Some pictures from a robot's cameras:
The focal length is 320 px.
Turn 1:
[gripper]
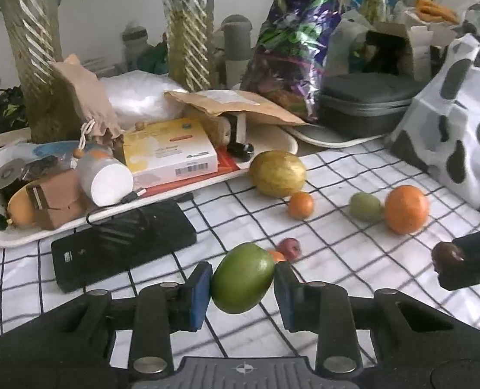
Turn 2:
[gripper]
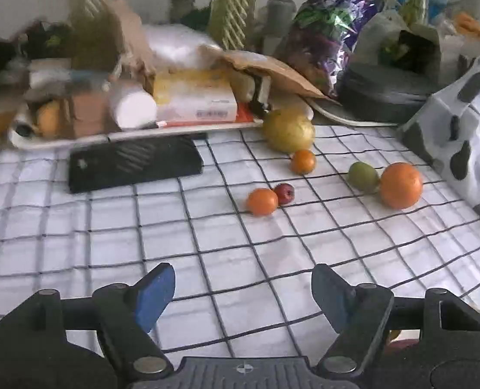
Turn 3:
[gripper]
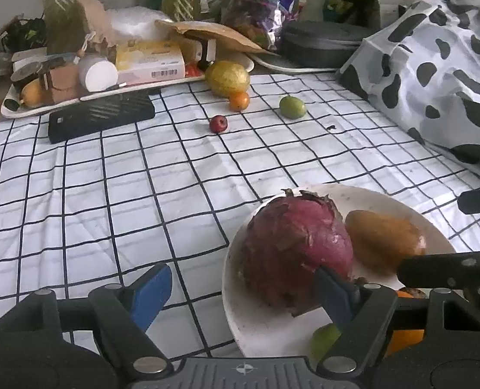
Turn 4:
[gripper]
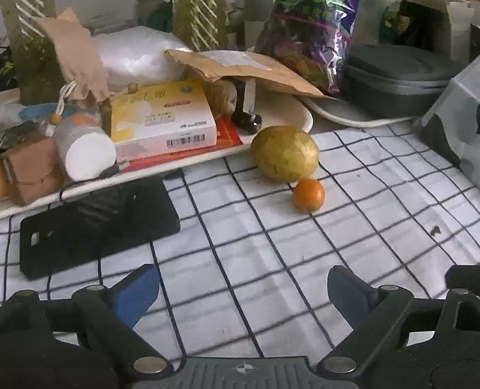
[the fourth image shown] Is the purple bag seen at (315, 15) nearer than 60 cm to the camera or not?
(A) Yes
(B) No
A
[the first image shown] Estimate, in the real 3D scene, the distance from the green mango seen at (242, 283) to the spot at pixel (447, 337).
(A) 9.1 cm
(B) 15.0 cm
A
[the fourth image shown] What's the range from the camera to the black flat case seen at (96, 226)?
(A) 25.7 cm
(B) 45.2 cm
A
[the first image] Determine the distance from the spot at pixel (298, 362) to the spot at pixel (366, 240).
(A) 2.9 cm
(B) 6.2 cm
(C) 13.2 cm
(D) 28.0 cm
D
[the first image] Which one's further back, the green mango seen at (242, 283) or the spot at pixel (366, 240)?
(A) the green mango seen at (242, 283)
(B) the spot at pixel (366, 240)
B
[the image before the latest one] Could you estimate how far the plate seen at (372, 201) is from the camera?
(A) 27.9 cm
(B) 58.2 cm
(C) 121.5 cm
A
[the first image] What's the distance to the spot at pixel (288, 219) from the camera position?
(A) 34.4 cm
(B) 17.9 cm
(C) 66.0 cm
A
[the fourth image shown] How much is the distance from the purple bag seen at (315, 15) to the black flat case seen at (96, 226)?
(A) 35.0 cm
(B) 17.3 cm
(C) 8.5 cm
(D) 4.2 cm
A
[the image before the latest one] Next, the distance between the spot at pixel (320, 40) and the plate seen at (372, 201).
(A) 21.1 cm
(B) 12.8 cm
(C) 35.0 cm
C
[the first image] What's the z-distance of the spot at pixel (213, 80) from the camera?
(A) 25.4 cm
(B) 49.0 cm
B
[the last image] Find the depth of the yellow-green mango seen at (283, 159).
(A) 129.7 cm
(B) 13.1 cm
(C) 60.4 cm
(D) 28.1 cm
D
